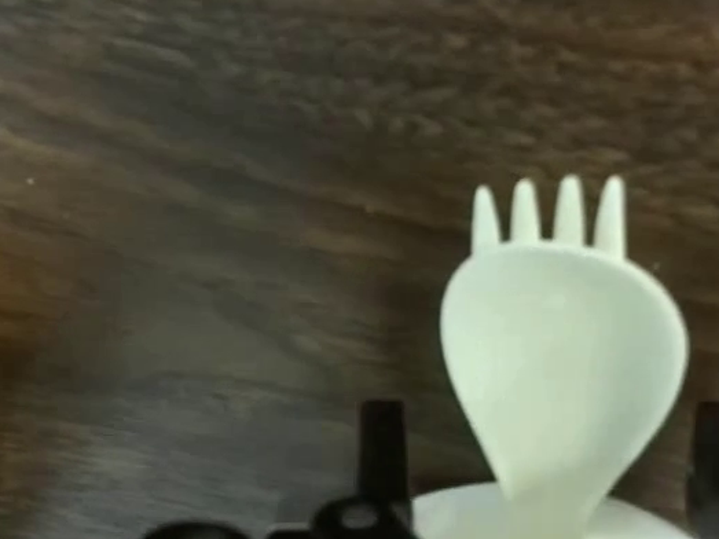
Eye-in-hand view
1. Tell me the distance between the camera and point (430, 521).
17.9 cm
2. How far is point (582, 282) from where the picture was taken?
15.5 cm
3. Say the depth of the fork at pixel (528, 213).
15.4 cm
4. Camera-to-point (176, 7) range?
15.2 cm
5. Compute the depth of point (546, 257) in camera coordinates.
15.5 cm
6. The fork at pixel (528, 213) is how far from point (700, 275)?
3.0 cm
7. Estimate the camera's range to point (700, 275).
16.0 cm
